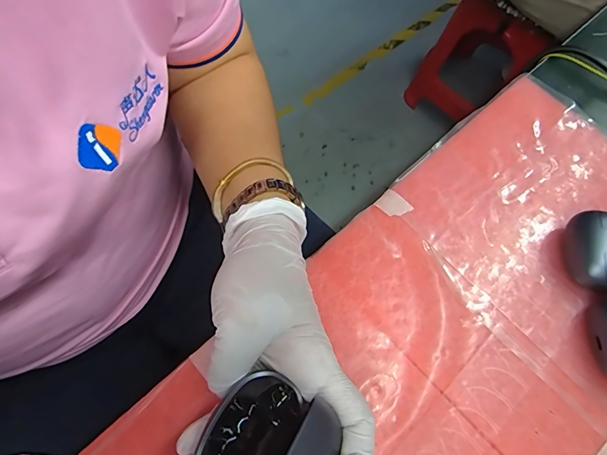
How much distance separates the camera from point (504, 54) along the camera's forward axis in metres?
1.253

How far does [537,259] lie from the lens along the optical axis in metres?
0.275

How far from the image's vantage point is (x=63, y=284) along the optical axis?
296 mm

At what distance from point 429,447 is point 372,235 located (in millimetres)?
134

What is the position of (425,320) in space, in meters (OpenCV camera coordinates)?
(0.080, 0.061, 0.253)

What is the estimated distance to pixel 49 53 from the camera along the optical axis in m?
0.183

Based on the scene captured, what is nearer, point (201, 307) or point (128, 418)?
point (128, 418)

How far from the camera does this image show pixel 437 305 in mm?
257

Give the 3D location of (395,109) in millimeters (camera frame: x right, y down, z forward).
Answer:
(301, -382, 1266)

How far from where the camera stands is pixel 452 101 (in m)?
1.109

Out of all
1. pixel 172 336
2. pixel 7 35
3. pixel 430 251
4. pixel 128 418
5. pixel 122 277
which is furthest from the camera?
pixel 172 336

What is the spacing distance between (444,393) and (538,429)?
59mm

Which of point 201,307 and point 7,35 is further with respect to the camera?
point 201,307

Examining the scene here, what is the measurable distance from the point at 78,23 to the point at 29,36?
0.070ft

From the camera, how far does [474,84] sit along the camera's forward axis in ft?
4.574

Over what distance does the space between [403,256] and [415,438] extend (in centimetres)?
11.2

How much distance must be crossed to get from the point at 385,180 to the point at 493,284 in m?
0.902

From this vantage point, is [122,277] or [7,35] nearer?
[7,35]

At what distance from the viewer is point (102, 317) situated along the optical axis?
0.332m

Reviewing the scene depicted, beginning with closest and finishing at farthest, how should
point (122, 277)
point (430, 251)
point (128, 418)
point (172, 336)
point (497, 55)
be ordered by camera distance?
point (128, 418) < point (430, 251) < point (122, 277) < point (172, 336) < point (497, 55)

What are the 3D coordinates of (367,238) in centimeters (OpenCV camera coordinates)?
(4.6, 0.8, 27.7)

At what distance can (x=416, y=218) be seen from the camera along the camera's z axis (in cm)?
28.5

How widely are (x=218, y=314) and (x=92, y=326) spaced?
199 mm
